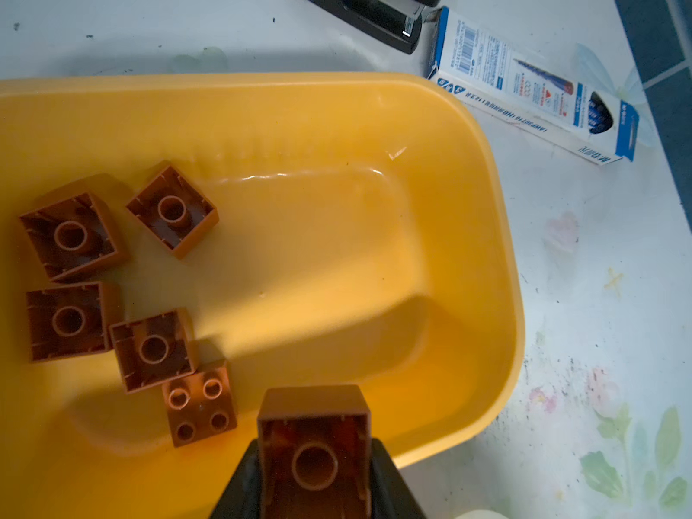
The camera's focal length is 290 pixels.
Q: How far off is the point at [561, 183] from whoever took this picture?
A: About 10.7 in from the camera.
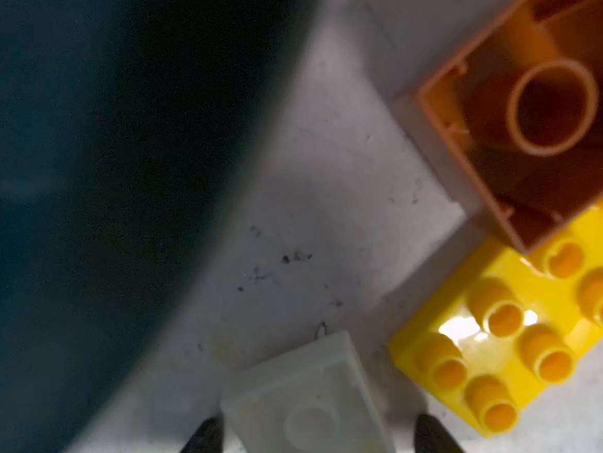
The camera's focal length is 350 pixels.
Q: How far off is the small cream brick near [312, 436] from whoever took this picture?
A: About 3.3 in from the camera.
